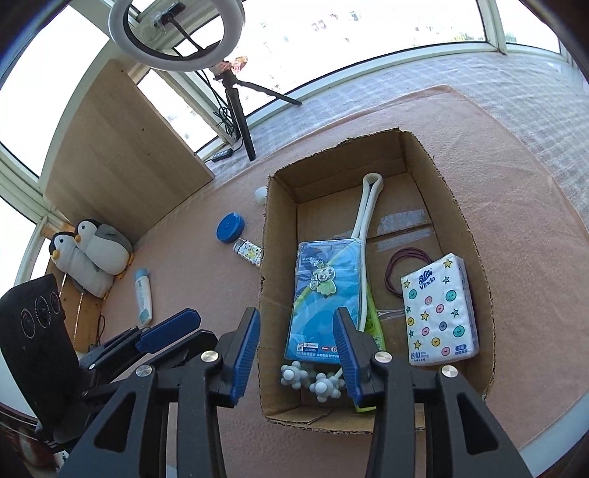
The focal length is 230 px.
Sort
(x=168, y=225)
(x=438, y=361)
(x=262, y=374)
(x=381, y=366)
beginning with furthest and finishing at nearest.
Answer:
(x=168, y=225) > (x=262, y=374) > (x=438, y=361) > (x=381, y=366)

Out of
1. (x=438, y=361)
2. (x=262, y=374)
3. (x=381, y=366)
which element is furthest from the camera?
(x=262, y=374)

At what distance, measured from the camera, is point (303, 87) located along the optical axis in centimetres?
45.9

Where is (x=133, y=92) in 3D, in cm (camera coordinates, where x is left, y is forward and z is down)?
(33.6, 28.5, -33.9)

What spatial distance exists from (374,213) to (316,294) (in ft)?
0.384

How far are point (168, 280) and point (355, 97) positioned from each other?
533 mm

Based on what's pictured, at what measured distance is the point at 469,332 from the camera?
0.108 meters

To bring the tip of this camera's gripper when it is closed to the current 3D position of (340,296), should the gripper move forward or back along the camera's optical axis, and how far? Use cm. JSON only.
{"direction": "forward", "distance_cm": 5.3}

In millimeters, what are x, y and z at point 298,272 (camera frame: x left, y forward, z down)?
(-3, 206, 15)

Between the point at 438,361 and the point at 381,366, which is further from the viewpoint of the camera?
the point at 438,361

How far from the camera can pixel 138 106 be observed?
31.4 centimetres

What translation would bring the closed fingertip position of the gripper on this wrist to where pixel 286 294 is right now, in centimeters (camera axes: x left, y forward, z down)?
(1.0, 9.4, 0.3)

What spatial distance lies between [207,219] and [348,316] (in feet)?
1.236

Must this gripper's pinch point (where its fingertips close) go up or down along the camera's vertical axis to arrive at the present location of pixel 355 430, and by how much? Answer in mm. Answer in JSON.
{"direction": "down", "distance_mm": 75}

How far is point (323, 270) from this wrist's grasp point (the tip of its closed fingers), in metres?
0.075

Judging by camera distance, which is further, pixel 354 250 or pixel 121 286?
pixel 121 286

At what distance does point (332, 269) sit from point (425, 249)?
97mm

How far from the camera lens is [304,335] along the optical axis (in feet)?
0.584

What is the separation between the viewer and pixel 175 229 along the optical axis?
18.58 inches

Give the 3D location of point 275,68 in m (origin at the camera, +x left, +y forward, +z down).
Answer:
(0.050, 0.418, -0.461)

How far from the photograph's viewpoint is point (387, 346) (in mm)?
177

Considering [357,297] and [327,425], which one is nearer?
[327,425]

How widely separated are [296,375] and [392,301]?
108 millimetres

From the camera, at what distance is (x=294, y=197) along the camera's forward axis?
289mm

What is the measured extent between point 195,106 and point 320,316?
20.56 inches

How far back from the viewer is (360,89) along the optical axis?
0.383m

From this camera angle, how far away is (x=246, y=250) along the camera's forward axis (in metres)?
0.305
